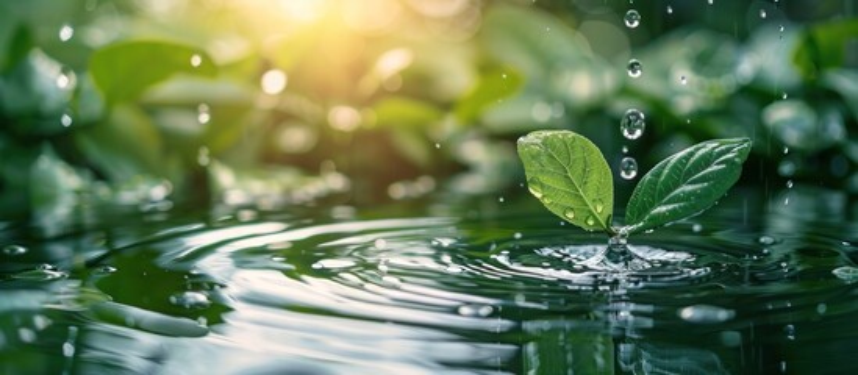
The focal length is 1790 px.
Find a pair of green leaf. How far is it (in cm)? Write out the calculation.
Position in the image: (649, 200)
Endpoints: (527, 178), (735, 182)
Span in pixels = sqrt((735 - 527)**2 + (182 - 178)**2) = 208 px
Physical span ~ 5.0 cm
Distance = focal length * physical span / span in pixels = 1790 * 5.0 / 208 = 43.0 cm
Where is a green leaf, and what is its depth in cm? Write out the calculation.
Position in the image: (686, 183)
Endpoints: (624, 228), (749, 142)
Span in pixels = sqrt((749 - 624)**2 + (228 - 142)**2) = 152 px
Physical span ~ 3.6 cm
Distance = focal length * physical span / span in pixels = 1790 * 3.6 / 152 = 42.4 cm
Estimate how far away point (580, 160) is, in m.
0.429
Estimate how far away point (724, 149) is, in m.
0.426
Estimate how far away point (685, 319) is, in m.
0.385
